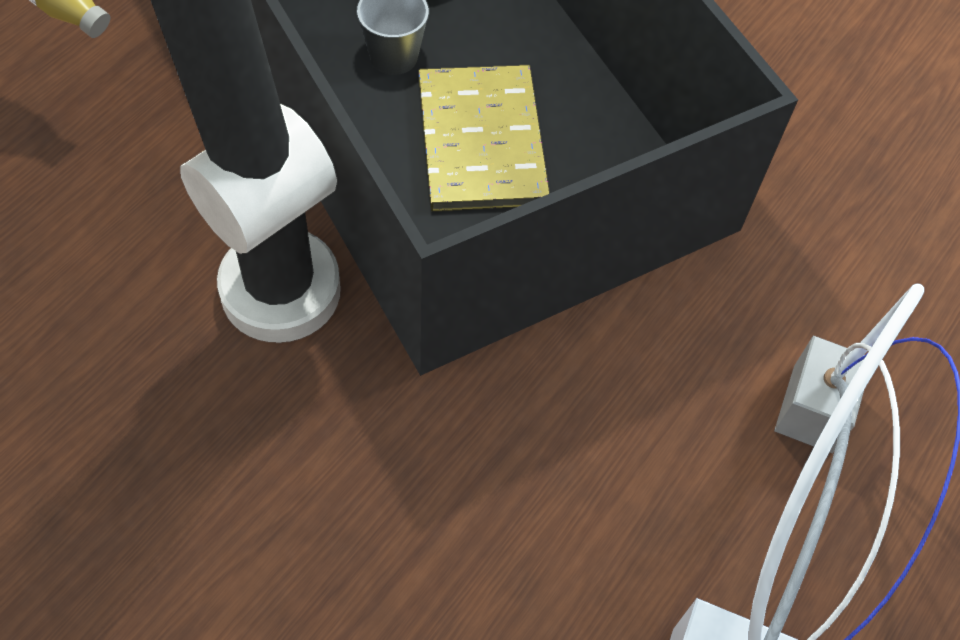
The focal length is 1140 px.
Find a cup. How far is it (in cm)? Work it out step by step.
Location: (393, 21)
Edge pixels: (364, 37), (422, 37)
Apparent span = 422 - 364 = 58 px
Actual span ≈ 6.6 cm
Depth = focal length × actual span / apparent span = 1140 × 6.6 / 58 = 129.7 cm
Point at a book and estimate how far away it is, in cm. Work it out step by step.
Location: (481, 138)
Edge pixels: (425, 142), (539, 131)
Apparent span = √((539 - 425)² + (142 - 131)²) = 115 px
Actual span ≈ 13.0 cm
Depth = focal length × actual span / apparent span = 1140 × 13.0 / 115 = 128.9 cm
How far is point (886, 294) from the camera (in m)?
1.24
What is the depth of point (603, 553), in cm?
108.2
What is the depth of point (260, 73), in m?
0.92
